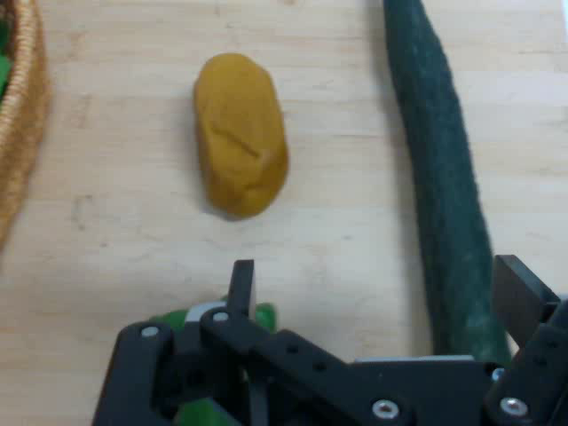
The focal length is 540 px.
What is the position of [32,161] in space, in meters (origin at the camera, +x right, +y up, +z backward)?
(-0.148, 0.030, -0.318)

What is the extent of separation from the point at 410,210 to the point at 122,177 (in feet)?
0.58

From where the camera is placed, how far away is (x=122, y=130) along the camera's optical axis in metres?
0.34

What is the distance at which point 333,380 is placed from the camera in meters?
0.10

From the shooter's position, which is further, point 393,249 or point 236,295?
point 393,249

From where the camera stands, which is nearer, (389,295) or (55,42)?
(389,295)

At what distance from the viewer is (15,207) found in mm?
305

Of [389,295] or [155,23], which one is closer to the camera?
[389,295]

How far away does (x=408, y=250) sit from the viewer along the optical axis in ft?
1.03

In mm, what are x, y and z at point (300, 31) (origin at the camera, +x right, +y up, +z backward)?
(11, 125, -372)

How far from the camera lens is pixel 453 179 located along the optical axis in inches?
11.74

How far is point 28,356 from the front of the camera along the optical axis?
0.941ft

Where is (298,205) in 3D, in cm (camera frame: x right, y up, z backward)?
(0.8, 0.4, -32.4)

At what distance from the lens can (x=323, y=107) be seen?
35.0cm

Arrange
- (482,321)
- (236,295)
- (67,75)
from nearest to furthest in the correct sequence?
(236,295) < (482,321) < (67,75)

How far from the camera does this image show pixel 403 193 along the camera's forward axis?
32.9 centimetres

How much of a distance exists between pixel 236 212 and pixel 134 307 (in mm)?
77

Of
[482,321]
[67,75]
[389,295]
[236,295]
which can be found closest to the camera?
[236,295]

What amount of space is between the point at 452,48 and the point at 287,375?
323mm

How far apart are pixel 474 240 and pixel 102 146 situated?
0.23 m

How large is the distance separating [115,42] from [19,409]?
0.23 m

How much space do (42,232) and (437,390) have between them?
267mm

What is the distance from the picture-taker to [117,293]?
0.30 m
